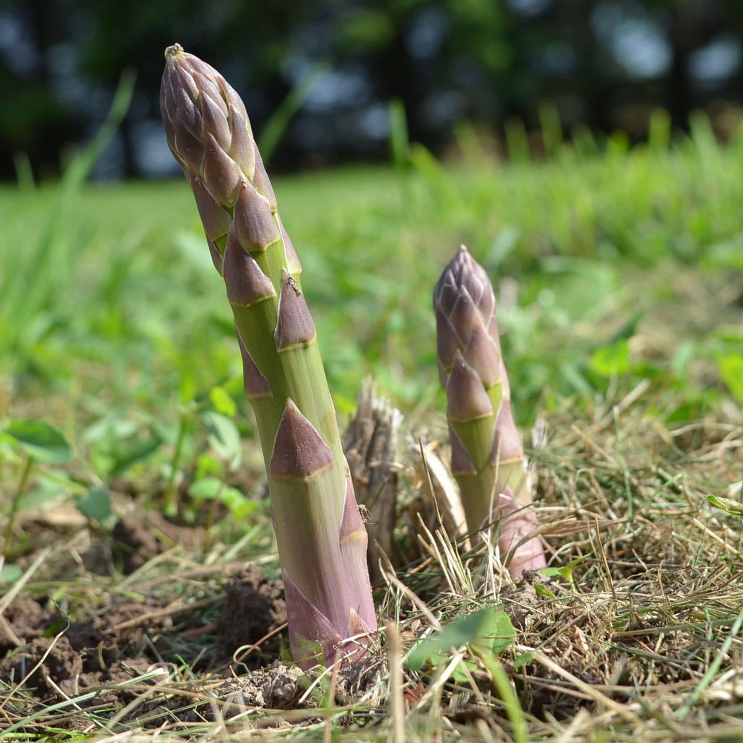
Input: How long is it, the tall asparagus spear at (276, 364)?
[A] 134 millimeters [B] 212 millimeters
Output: [A]
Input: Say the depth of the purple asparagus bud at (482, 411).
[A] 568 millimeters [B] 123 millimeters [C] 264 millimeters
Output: [C]
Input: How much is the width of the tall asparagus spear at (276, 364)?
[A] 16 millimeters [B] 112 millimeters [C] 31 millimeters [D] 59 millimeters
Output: [A]
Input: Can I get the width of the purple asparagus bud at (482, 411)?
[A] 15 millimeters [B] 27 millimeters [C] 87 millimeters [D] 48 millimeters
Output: [A]
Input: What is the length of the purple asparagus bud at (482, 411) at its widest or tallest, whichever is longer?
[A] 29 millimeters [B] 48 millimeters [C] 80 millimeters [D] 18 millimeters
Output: [C]
